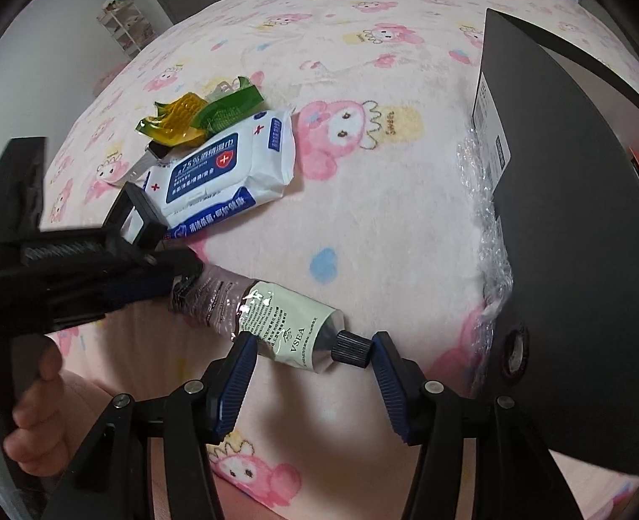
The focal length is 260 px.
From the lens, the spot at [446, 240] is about 13.0 centimetres away.
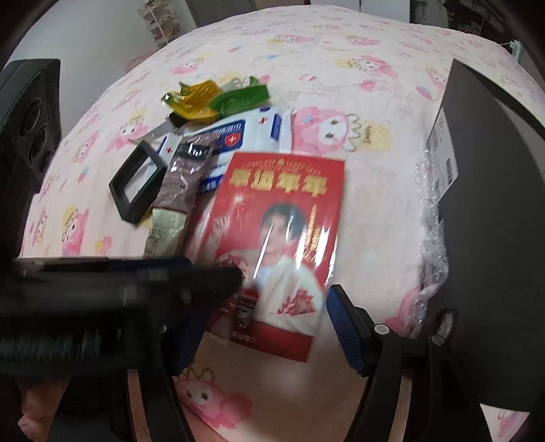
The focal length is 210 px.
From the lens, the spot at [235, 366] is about 11.9 centimetres away.
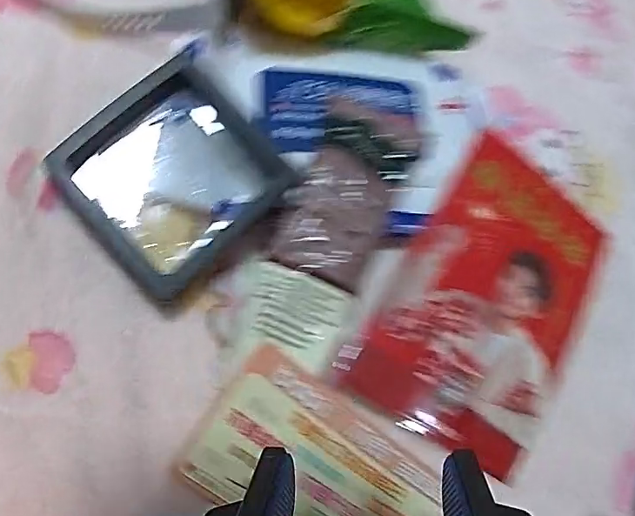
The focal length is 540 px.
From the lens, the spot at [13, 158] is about 17.3 centimetres away.
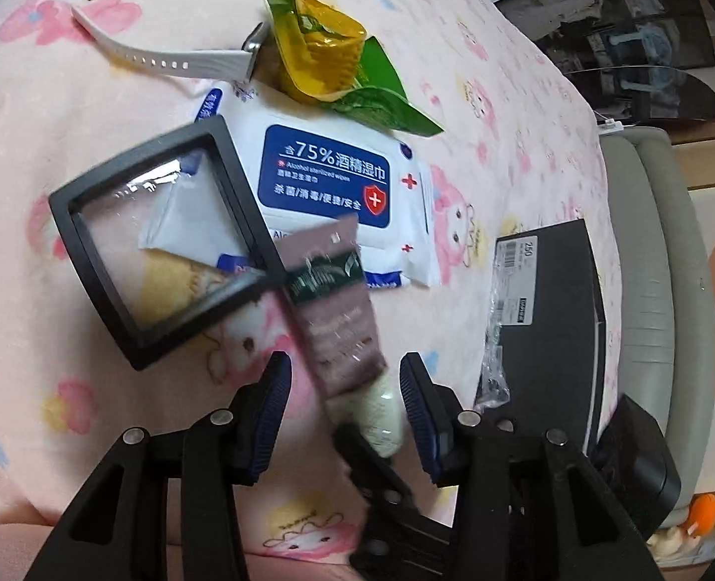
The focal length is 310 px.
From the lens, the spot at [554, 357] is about 21.5 centimetres away.
